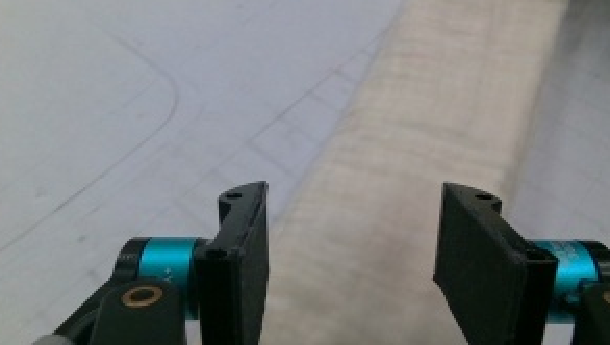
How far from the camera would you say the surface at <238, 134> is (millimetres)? approximately 196mm
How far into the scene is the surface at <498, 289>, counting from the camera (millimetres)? approximately 72mm
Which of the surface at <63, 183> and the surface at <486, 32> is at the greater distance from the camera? the surface at <486, 32>
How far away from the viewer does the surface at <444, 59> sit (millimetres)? approximately 209mm
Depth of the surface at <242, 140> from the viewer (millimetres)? approximately 194mm
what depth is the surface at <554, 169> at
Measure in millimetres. approximately 184mm
